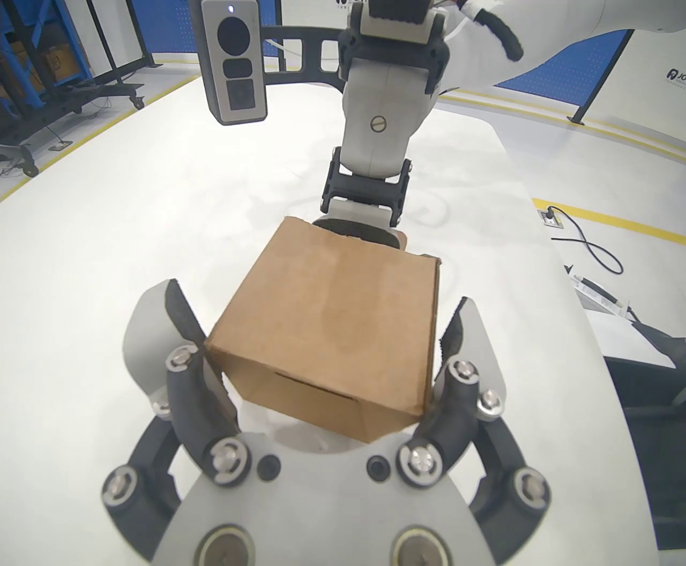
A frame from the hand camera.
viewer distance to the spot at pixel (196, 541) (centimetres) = 4.5
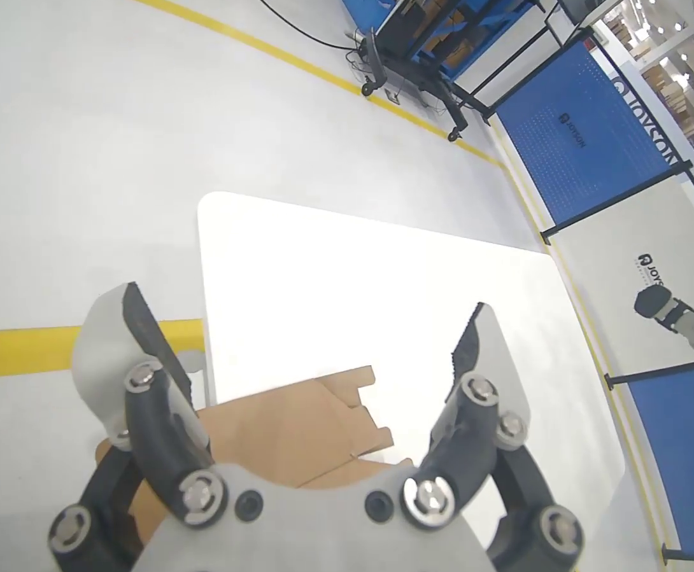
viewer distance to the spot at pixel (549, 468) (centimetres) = 52.0
